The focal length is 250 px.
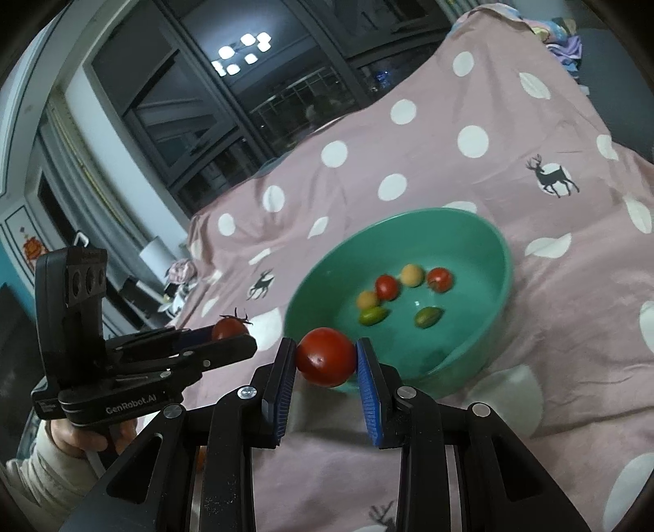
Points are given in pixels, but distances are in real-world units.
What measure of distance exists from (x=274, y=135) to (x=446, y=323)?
1281mm

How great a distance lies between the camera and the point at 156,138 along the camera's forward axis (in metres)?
1.104

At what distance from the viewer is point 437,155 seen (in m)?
0.431

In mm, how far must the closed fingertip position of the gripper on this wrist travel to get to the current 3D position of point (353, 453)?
82

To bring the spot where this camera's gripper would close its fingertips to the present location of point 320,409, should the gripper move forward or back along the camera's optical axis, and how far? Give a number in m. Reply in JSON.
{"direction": "forward", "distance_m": 0.083}

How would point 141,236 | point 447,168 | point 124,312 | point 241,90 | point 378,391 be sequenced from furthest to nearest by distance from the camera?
1. point 124,312
2. point 141,236
3. point 241,90
4. point 447,168
5. point 378,391

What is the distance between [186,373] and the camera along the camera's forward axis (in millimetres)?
128

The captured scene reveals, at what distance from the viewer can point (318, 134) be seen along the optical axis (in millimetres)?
577

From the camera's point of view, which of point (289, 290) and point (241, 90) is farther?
point (241, 90)

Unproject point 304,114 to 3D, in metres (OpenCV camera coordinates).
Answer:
(-0.102, -0.845, 1.087)

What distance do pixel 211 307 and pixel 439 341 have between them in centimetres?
54.2

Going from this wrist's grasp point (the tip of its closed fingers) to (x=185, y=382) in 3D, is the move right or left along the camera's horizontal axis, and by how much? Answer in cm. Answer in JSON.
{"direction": "left", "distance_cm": 8.2}

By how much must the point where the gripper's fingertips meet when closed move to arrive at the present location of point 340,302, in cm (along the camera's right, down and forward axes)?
(1.7, -1.0, 17.0)

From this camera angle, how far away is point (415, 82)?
1.398ft

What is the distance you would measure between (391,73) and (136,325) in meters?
3.003

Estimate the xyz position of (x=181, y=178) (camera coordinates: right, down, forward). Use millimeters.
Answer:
(-867, -617, 1262)

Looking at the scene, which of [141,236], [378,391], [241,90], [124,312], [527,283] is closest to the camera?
[378,391]

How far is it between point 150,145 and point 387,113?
144.8 centimetres

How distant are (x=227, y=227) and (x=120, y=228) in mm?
1114

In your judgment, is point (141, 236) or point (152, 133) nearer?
point (152, 133)

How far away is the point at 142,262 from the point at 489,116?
179.8 cm

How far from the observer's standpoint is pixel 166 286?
87.8cm

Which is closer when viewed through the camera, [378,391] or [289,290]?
[378,391]

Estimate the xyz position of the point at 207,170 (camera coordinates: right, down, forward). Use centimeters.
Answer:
(-68.5, -63.4, 125.6)

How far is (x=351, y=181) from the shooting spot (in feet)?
1.826

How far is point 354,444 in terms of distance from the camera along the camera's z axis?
0.149 metres

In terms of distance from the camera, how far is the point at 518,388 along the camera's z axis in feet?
0.437
